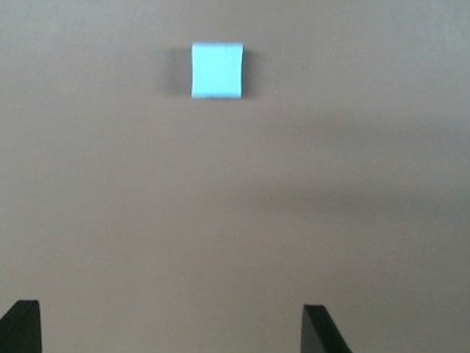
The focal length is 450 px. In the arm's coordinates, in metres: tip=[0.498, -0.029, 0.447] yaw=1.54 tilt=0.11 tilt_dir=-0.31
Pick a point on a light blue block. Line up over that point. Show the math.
Light blue block: at (217, 60)
Going straight down, the gripper lands at: (201, 143)
Error right in the image ≈ 0.022 m
Error up in the image ≈ 0.109 m
Image right, in the arm's axes = (cos(yaw), sin(yaw)) = (cos(1.54), sin(1.54)) = (0.031, 1.000)
Image up, in the arm's axes = (-sin(yaw), cos(yaw)) = (-1.000, 0.031)
Move = error right * image right + error up * image up = 0.022 * (0.031, 1.000) + 0.109 * (-1.000, 0.031) = (-0.108, 0.025) m
New position = tip + move = (0.498, -0.029) + (-0.108, 0.025) = (0.390, -0.004) m
Distance to move = sqrt((-0.108)^2 + 0.025^2) = 0.111 m
Lined up before moving (within 0.02 m)? 0.111 >= 0.02, so no
